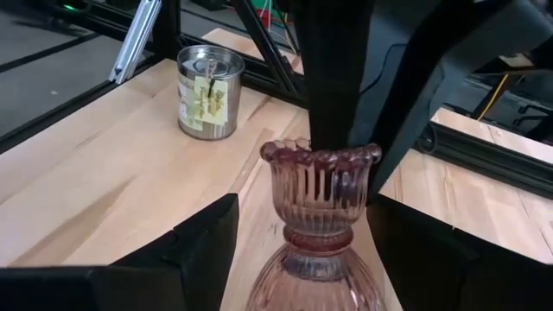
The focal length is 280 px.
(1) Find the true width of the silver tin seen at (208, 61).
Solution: approximately 68 mm
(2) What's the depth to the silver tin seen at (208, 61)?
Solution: approximately 313 mm
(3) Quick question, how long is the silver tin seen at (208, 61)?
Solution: approximately 111 mm
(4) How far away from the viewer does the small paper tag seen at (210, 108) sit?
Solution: approximately 309 mm
